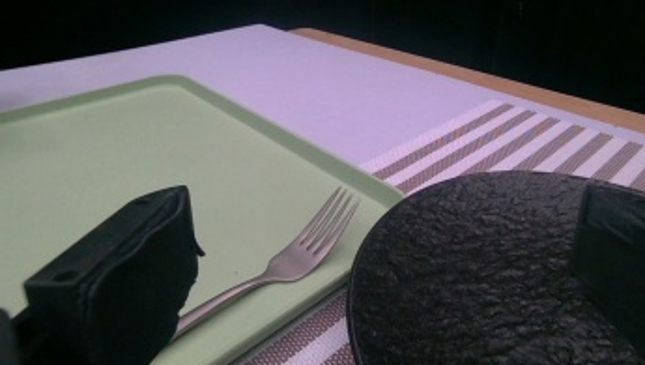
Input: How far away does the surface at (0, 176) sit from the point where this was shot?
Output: 31.7 cm
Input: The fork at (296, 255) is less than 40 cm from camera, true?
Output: Yep
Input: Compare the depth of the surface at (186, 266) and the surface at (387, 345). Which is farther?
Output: The surface at (387, 345)
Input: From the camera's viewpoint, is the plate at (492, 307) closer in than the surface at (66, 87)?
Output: Yep
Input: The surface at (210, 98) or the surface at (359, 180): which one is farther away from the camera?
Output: The surface at (210, 98)
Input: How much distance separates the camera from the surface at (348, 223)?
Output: 25.3 cm
